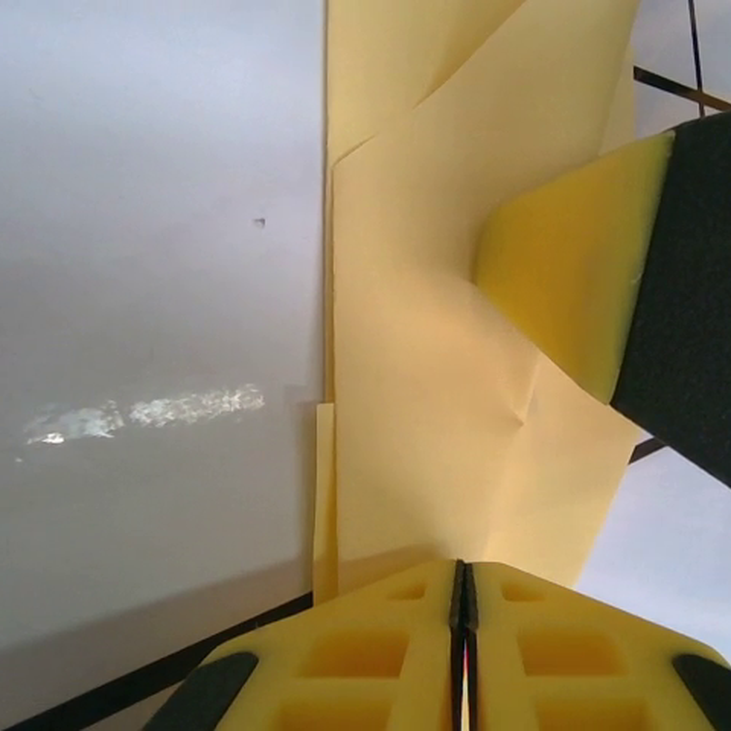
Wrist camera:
In the gripper's forward direction, the gap from the tips to the sheet located at (430, 411) measures 2.4 cm.
The sideways and vertical offset from the gripper's axis to the sheet located at (430, 411) is 0.6 cm to the left and 1.8 cm up.
